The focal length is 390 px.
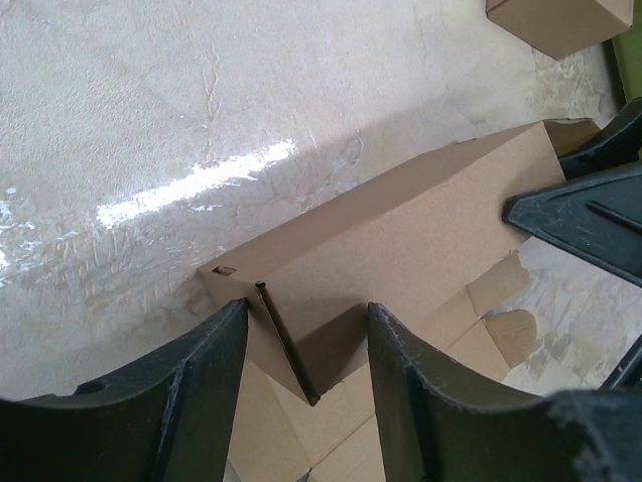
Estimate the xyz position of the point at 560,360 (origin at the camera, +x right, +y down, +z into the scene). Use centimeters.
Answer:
(23.3, 11.6, 37.3)

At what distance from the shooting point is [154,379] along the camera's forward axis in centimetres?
7.6

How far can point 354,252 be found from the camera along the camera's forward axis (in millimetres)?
149

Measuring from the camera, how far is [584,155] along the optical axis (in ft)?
0.722

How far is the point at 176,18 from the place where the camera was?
206 millimetres

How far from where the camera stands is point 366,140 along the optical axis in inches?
10.40

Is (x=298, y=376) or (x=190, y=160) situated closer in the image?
(x=298, y=376)

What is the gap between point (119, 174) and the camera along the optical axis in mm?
192

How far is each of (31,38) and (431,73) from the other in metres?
0.246

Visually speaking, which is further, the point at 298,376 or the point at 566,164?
the point at 566,164

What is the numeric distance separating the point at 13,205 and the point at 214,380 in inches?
5.47

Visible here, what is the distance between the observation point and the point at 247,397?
8.71 inches

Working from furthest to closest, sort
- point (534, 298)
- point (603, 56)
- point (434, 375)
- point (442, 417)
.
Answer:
point (603, 56)
point (534, 298)
point (434, 375)
point (442, 417)

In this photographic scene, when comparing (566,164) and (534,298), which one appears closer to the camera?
(566,164)

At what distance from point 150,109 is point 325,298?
0.136 meters

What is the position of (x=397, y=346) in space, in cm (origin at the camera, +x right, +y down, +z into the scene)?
(1.9, 2.6, 9.7)

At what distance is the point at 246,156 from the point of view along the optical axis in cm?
22.3

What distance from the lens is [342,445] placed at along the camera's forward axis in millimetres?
249

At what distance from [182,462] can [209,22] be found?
8.47 inches

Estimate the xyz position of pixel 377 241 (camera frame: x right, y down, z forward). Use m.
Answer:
(0.022, 0.000, 0.154)

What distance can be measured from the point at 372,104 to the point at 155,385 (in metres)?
0.238

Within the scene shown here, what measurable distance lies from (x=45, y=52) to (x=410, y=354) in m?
0.203

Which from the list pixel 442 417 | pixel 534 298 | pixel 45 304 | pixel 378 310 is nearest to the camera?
pixel 442 417
